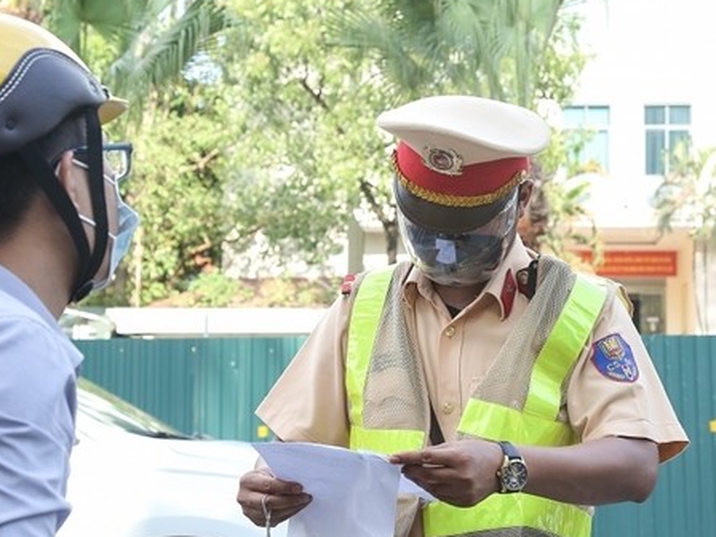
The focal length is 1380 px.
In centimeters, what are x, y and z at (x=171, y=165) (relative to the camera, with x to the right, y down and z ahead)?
(-289, -160, 2154)

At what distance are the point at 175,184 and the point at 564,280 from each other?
19.7 metres

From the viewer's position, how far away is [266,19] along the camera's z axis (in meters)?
20.5

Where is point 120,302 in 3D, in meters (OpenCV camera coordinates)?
(-4.15, 0.60, 24.23)

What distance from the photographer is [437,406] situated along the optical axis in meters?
2.79

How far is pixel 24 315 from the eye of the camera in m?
1.61

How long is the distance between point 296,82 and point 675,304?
16168mm

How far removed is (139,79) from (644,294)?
23.1 metres

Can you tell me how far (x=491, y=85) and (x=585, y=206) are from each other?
19.0 meters

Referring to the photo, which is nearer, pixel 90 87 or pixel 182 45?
pixel 90 87

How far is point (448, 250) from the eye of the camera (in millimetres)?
2805

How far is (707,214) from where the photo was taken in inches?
1007

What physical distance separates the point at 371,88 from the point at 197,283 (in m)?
6.63

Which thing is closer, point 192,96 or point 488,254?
point 488,254

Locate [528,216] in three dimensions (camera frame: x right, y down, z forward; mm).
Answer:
(1032, -315, 8330)

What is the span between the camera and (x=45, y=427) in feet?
5.03

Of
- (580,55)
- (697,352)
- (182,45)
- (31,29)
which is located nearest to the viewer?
(31,29)

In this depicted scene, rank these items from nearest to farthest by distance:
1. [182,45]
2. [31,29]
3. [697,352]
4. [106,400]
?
1. [31,29]
2. [106,400]
3. [697,352]
4. [182,45]

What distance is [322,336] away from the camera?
9.61ft

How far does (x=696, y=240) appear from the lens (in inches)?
1205

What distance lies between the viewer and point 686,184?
98.4ft

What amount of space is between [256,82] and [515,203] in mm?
18474
